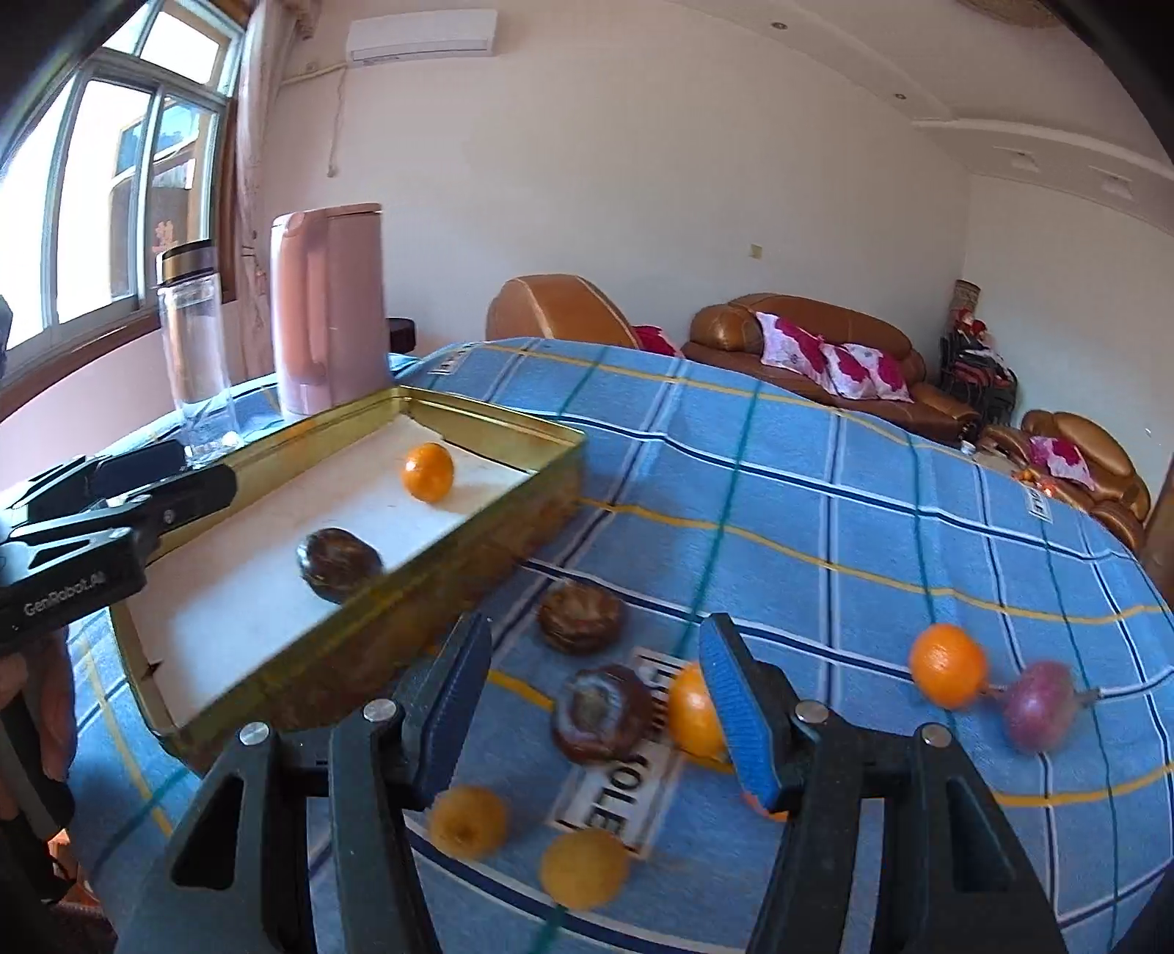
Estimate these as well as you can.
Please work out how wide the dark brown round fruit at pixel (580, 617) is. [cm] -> Just about 3.7 cm.
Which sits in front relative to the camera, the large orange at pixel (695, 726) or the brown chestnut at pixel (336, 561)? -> The large orange is closer to the camera.
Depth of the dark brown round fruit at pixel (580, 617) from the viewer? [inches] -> Approximately 7.6 in.
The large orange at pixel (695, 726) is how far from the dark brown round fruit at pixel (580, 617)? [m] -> roughly 0.070 m
